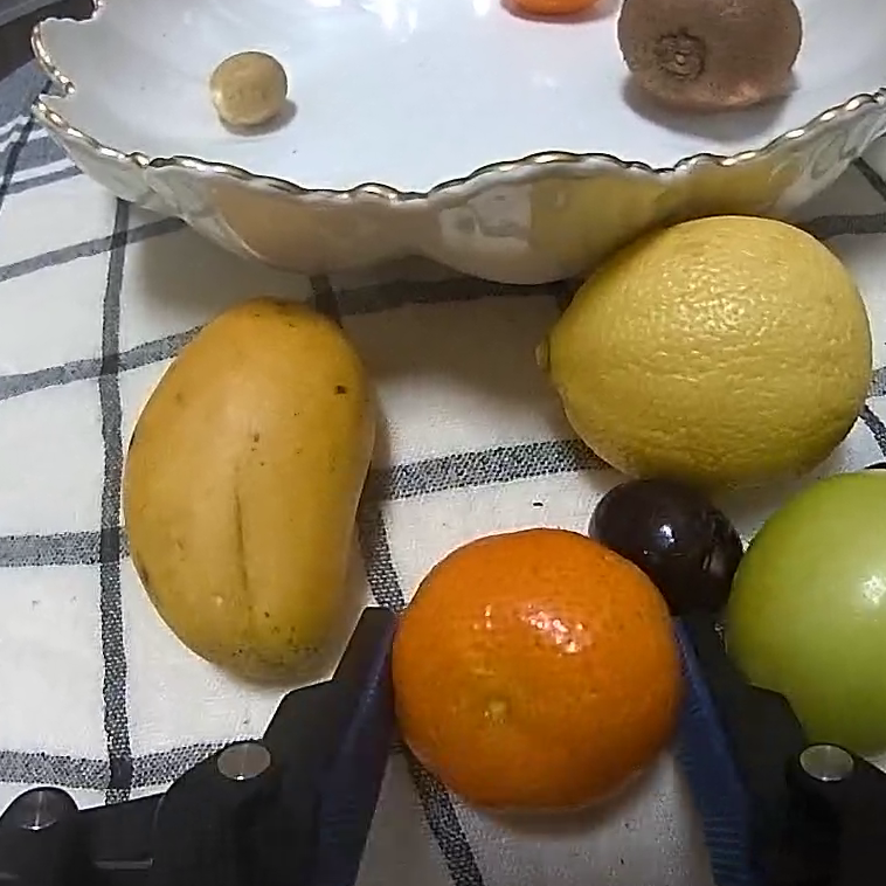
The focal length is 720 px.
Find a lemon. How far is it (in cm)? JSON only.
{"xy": [714, 354], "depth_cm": 11.5}
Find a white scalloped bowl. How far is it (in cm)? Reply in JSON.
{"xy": [480, 138], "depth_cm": 20.5}
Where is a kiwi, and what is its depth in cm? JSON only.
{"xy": [707, 27], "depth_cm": 17.5}
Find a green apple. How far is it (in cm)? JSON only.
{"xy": [864, 592], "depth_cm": 9.4}
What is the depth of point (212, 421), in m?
0.120
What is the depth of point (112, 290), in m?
0.183
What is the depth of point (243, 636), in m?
0.114
